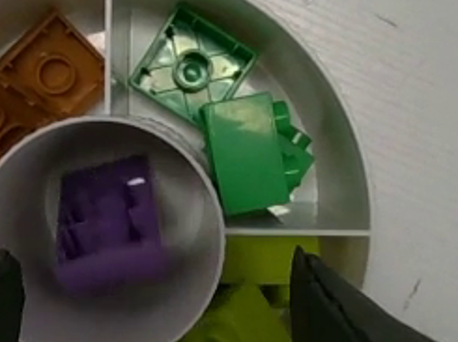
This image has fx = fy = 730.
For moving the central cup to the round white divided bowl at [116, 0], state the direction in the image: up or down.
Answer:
up
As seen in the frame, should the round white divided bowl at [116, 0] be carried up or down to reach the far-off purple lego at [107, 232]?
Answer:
down
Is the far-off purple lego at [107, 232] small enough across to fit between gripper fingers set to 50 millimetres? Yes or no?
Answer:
yes
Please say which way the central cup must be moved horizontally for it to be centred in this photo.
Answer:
right
